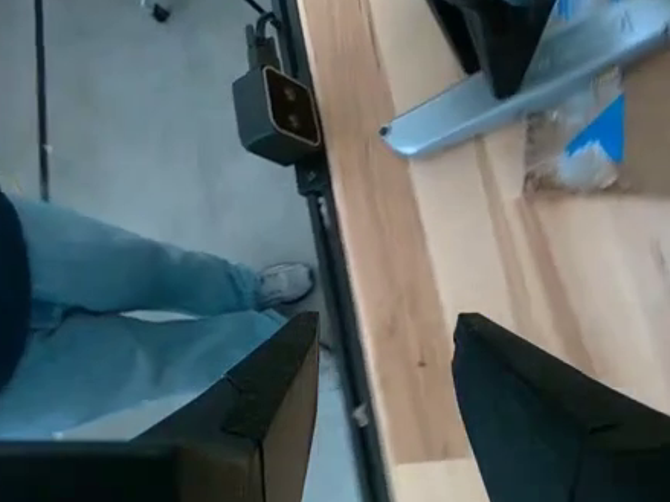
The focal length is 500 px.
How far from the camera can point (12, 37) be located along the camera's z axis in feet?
8.17

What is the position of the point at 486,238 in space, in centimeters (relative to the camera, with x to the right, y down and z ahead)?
(7.7, -0.6, 25.2)

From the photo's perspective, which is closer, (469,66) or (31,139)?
(469,66)

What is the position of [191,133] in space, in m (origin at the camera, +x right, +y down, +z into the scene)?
(-0.484, -0.397, 1.672)

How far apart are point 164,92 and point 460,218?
5.758ft

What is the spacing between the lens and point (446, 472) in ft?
0.82

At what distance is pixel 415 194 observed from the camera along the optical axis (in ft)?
0.91

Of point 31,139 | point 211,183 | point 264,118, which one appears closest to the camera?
point 264,118

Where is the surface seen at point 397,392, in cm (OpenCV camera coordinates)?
(3.4, 7.7, 26.8)

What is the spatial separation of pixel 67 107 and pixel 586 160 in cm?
234.9

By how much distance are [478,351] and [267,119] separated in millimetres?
216

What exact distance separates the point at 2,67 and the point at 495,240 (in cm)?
302.6

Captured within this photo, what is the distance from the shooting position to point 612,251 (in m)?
0.22

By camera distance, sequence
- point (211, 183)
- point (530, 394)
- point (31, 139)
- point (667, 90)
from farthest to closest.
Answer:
point (31, 139), point (211, 183), point (667, 90), point (530, 394)

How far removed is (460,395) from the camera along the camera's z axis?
0.10 meters

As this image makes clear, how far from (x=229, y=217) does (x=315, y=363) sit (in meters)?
1.48

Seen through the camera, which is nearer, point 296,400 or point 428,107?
point 296,400

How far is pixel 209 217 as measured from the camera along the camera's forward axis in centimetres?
157.8

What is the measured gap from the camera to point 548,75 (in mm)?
232

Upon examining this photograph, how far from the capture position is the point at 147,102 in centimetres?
182.7

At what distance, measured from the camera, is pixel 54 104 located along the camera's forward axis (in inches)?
86.18

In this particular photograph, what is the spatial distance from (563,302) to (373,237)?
0.11 metres

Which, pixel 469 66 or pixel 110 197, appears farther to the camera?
pixel 110 197
